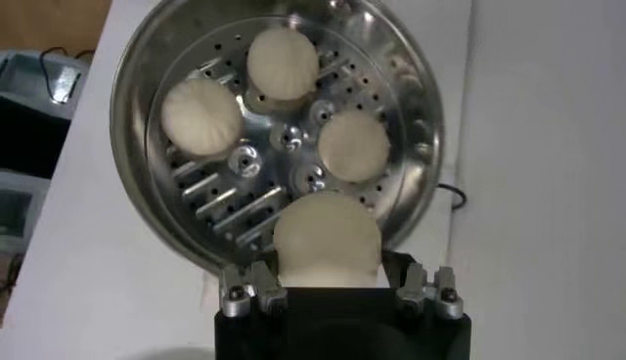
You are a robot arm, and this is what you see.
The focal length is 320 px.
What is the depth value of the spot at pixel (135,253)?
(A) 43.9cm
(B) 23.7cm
A
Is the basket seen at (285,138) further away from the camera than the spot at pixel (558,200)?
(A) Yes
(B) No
B
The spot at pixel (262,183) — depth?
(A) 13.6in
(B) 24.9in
A
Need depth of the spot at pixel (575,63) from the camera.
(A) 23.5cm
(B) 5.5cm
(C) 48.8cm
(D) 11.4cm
C
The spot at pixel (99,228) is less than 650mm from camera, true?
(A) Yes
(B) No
A
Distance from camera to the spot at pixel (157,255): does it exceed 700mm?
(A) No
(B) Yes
A
